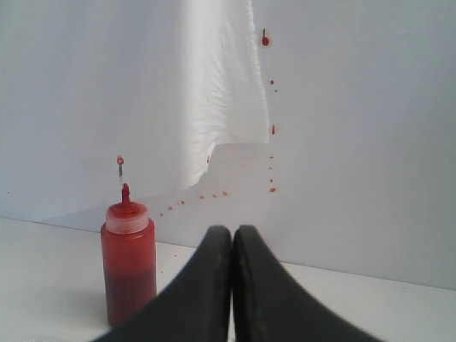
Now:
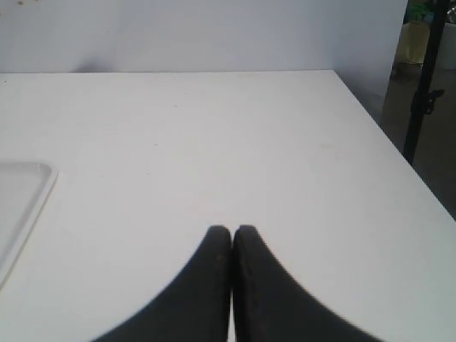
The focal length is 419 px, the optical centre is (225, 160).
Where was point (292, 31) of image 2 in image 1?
out of view
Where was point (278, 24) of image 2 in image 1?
[440, 244]
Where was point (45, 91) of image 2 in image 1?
hidden
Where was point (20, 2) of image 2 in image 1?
[202, 197]
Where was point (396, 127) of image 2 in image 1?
out of view
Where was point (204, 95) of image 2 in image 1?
[353, 309]
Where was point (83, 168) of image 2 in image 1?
out of view
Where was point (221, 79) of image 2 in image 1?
[372, 289]
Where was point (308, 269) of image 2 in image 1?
out of view
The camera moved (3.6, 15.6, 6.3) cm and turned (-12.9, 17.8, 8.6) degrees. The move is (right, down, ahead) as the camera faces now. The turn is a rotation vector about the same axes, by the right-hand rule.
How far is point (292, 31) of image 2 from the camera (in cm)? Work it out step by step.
In image 1: out of view, so can't triangulate
Depth by eye ≈ 69.4 cm
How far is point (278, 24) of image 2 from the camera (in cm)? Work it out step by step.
In image 1: (440, 244)
Lens distortion: small
Without the rotation = (440, 244) rotated by (12.9, -17.8, -8.6) degrees = (295, 124)
Shift in y = 124 − 24 = 100 px
Pixels from centre = 124 − 160 = -36 px
Depth = (focal length × move down − pixels from centre × move ahead) / shift = (419 × 15.6 − (-36) × 6.3) / 100 = (6536.4 − (-226.8)) / 100 = 6763.2 / 100 = 67.6 cm
